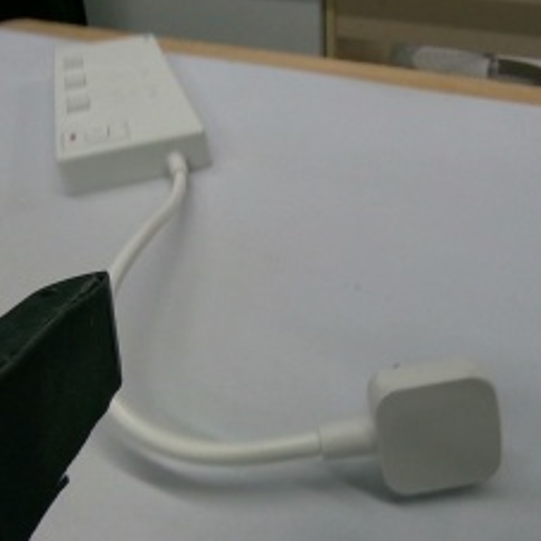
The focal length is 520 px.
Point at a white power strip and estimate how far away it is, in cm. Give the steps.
Pixel: (127, 117)
Edge pixels: (57, 122), (185, 95)
Size in the image = sqrt((185 - 57)^2 + (122 - 95)^2) = 131 px
Real size: about 8.2 cm
Distance from the camera = focal length * real size / size in the image = 520 * 8.2 / 131 = 32.5 cm
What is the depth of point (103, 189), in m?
0.305
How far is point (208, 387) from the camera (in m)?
0.194
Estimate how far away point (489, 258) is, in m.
0.247
